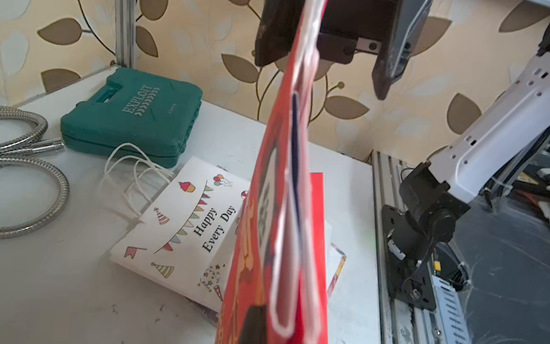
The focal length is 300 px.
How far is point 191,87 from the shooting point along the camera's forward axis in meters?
0.665

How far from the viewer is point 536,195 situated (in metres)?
0.773

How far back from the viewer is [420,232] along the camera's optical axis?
0.476 meters

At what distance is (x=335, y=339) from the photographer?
0.392m

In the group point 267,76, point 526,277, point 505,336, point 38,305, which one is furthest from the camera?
point 267,76

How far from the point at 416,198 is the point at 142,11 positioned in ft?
2.516

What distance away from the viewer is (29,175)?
43.7cm

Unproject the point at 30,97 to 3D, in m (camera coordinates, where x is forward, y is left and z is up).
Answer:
(0.594, 0.497, 0.143)

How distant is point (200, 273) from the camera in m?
0.382

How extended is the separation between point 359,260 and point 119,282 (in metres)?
0.347

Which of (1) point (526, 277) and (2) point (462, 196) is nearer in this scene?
(2) point (462, 196)

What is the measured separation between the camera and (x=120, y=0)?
718mm

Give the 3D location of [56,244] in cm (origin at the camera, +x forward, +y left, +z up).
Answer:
(37.9, 27.3, -8.4)

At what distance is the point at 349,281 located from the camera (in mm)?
462

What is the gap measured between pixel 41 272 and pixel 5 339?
69mm

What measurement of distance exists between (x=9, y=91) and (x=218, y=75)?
1.445 feet

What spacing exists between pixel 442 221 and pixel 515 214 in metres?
0.440

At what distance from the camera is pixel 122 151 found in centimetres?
50.0

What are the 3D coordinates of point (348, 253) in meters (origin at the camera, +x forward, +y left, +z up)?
(0.503, -0.119, -0.122)

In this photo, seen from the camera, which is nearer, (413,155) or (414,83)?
(414,83)

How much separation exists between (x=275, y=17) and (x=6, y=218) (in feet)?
1.385

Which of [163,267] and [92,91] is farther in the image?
[92,91]

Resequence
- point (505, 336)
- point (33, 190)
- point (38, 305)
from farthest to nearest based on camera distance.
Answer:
point (505, 336)
point (33, 190)
point (38, 305)
